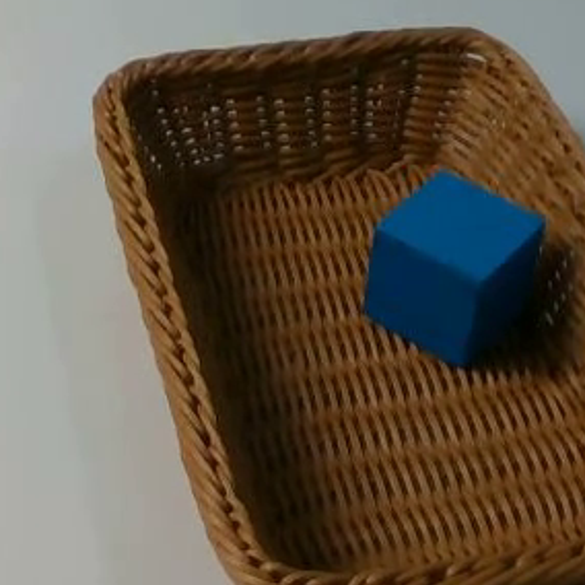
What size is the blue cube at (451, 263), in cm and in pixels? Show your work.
Physical span ~ 6.8 cm
Opposite edges: (414, 343), (485, 192)
Span in the image = sqrt((485 - 414)**2 + (343 - 192)**2) = 167 px
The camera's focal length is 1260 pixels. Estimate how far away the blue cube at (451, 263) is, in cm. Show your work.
Depth = focal length * physical span / span in the image = 1260 * 6.8 / 167 = 51.3 cm
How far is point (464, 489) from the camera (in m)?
0.485
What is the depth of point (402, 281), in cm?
51.2
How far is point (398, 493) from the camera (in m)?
0.484
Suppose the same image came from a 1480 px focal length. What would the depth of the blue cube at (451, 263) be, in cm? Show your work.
Depth = focal length * physical span / span in the image = 1480 * 6.8 / 167 = 60.3 cm
